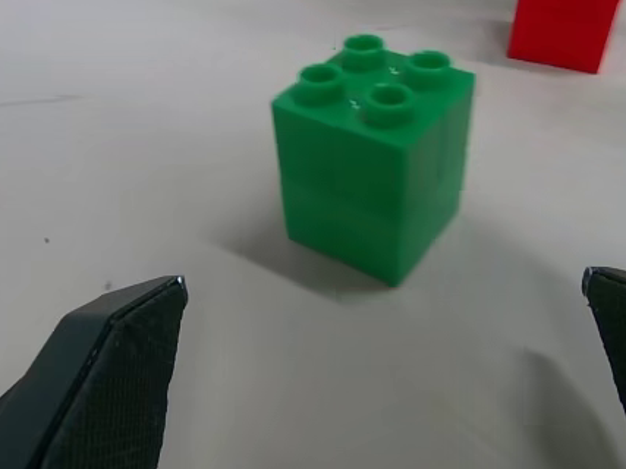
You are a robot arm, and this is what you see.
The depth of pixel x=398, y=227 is 0.112 metres.
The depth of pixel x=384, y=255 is 0.119 metres.
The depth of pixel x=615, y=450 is 0.091 metres.
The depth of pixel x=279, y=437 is 0.099 metres.
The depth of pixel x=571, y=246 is 0.127 metres.
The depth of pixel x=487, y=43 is 0.206 metres.
